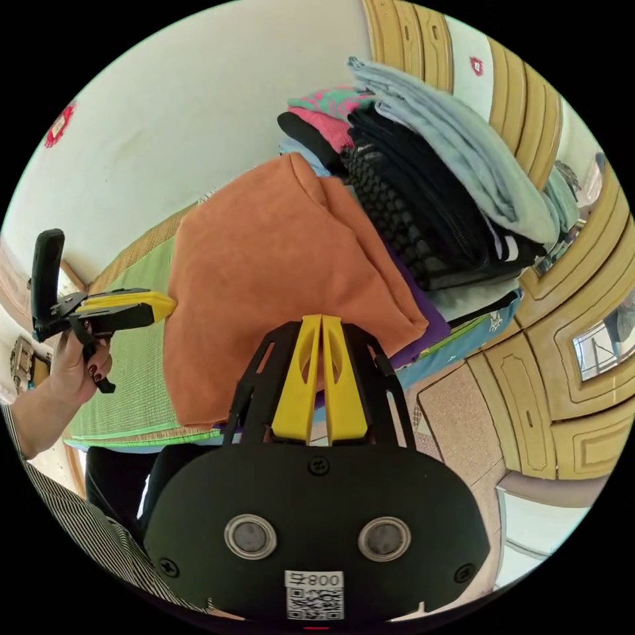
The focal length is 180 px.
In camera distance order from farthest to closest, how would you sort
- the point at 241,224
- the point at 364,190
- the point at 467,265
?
the point at 364,190, the point at 241,224, the point at 467,265

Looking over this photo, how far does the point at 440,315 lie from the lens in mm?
222

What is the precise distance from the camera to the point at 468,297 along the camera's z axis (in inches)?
10.31

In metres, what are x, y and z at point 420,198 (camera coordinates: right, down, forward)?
(0.144, -0.174, 0.209)

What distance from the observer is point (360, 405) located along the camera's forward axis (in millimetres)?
68

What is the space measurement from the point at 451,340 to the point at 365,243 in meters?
0.259

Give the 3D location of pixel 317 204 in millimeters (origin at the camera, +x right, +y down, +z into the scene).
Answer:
(-4, -163, 233)

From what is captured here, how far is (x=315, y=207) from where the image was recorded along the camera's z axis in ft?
0.758

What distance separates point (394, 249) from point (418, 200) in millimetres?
89

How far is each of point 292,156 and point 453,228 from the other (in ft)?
1.011

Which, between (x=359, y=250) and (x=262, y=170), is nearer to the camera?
(x=359, y=250)

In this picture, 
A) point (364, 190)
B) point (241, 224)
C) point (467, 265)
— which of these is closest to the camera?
point (467, 265)

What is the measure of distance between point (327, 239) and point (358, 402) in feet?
0.646

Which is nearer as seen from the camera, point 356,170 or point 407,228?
point 407,228

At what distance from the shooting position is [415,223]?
0.741ft

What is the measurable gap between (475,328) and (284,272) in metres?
0.396

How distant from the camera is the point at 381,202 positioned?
0.928 feet

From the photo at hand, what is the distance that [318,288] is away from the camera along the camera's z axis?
20.0 centimetres

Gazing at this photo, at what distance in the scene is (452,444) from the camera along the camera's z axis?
2.585 ft

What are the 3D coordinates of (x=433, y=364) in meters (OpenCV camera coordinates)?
(0.245, 0.096, 0.349)

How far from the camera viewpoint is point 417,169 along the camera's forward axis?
0.639ft

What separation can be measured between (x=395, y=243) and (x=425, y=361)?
23.2 centimetres

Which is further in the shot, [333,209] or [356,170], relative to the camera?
[356,170]
